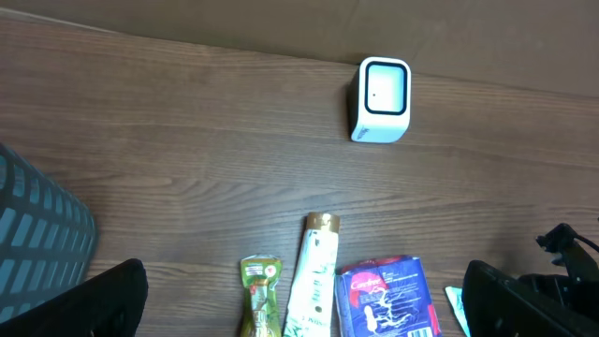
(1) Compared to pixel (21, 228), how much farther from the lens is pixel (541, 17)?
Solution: 8.5 inches
